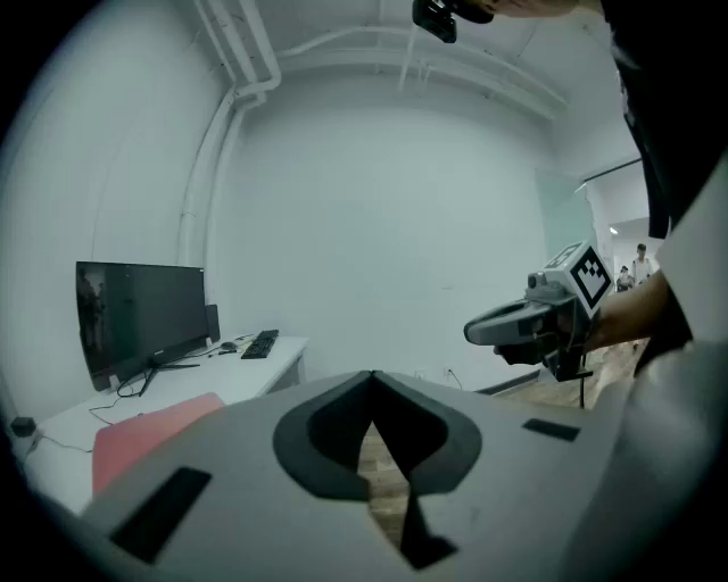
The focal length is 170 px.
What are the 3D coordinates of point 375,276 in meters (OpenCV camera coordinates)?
(0.060, -0.086, 1.188)

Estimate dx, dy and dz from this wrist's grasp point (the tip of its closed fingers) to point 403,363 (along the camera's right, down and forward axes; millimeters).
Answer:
(268, 520, 1138)

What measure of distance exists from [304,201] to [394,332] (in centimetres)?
115.7

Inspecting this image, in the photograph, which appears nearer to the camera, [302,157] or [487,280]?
[302,157]

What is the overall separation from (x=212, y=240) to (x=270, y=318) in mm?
696

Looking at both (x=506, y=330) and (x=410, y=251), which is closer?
(x=506, y=330)

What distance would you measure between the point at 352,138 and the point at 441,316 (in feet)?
5.161

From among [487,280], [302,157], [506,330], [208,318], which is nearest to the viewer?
[506,330]

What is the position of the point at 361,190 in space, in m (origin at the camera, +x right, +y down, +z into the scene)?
(-0.045, -0.712, 1.136)

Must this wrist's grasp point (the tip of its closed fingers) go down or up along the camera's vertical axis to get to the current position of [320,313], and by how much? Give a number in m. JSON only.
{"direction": "down", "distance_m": 0.118}

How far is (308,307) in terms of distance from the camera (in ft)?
3.865

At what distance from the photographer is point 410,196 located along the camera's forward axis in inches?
45.46

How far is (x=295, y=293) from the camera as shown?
3.825 ft

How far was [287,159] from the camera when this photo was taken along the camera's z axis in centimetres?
108.5

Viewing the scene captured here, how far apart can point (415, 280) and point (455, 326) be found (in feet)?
1.655

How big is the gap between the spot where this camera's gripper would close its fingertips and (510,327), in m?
0.152

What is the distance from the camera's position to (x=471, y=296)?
123.9cm

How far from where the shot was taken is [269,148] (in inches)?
41.93

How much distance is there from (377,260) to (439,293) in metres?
0.526

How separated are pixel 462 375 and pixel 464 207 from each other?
1413 millimetres

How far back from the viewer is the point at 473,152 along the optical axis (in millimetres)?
1153

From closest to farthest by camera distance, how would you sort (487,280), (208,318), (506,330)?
1. (506,330)
2. (208,318)
3. (487,280)

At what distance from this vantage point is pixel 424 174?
1147 millimetres

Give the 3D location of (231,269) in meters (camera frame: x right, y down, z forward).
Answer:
(-1.040, -0.147, 1.112)

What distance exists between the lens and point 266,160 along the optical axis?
1072 millimetres

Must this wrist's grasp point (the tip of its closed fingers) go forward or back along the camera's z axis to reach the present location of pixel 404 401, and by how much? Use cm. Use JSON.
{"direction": "back", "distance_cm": 3.5}

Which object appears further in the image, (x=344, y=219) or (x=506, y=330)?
(x=344, y=219)
